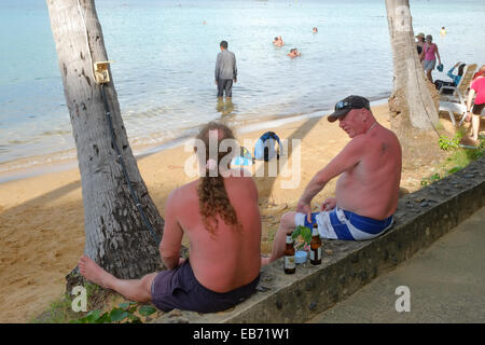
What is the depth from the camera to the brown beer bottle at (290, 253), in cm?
312.3
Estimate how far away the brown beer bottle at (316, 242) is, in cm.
324.0
